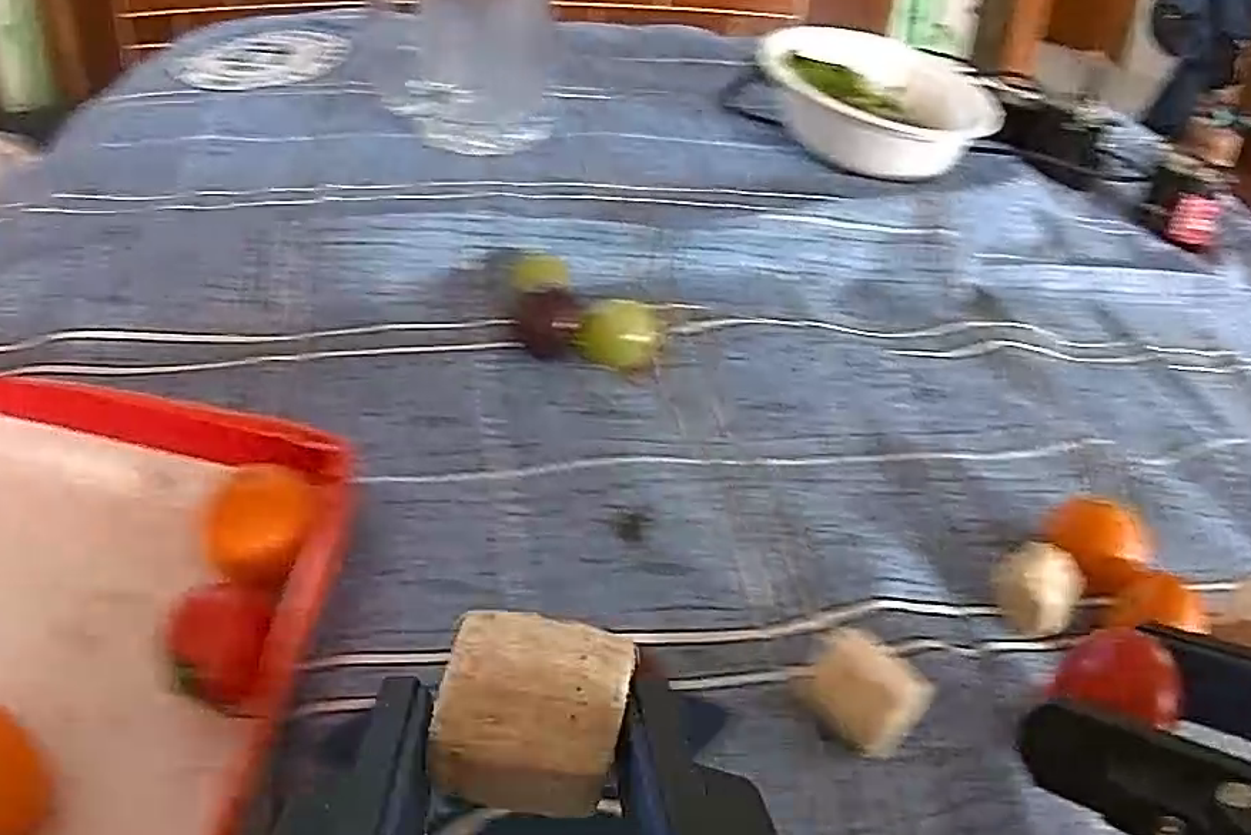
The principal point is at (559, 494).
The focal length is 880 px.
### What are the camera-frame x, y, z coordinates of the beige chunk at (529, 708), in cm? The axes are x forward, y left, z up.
(11.1, -0.1, -3.0)

